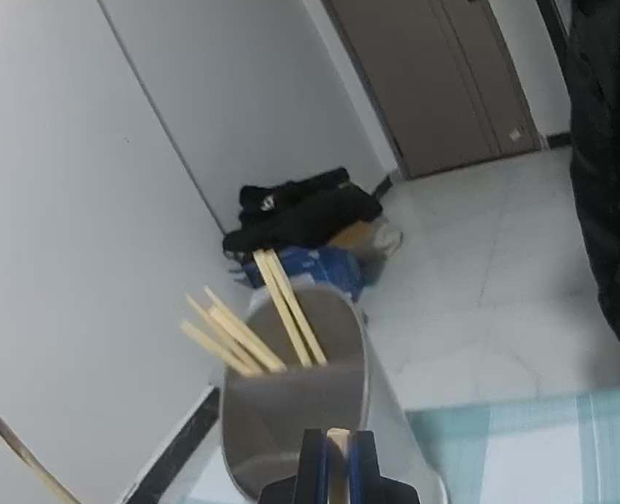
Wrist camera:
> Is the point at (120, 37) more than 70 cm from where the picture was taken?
Yes
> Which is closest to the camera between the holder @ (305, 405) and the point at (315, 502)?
The point at (315, 502)
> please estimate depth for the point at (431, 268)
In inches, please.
Approximately 61.5 in
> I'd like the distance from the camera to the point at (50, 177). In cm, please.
Approximately 105.5 cm
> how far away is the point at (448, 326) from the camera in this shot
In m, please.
Approximately 1.208 m
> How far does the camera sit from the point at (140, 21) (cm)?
Approximately 138.7 cm
